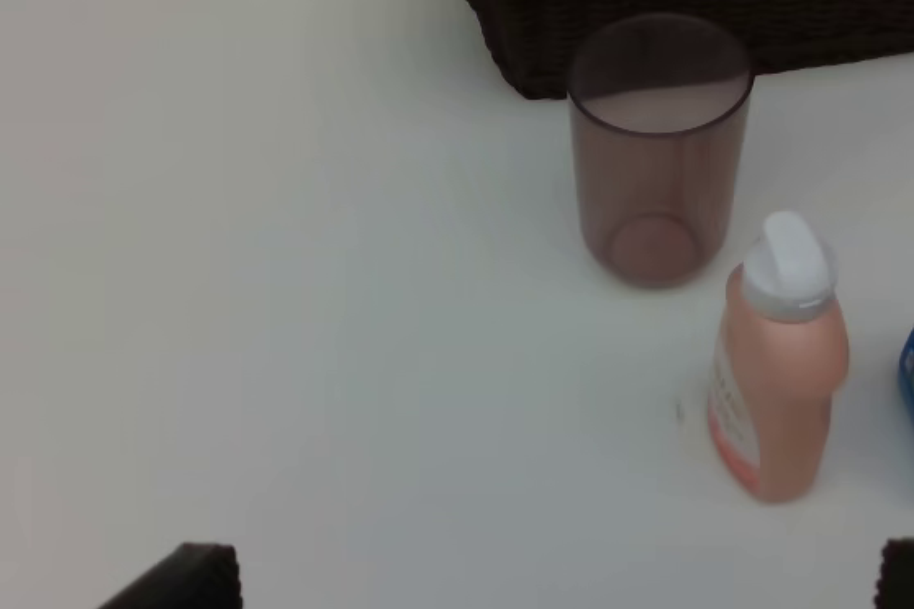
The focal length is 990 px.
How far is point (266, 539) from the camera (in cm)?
38.8
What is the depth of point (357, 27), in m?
0.568
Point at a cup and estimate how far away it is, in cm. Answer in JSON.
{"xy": [659, 148], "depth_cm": 36.4}
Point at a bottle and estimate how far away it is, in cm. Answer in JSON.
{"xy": [778, 365], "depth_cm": 31.6}
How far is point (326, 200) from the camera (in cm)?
49.2
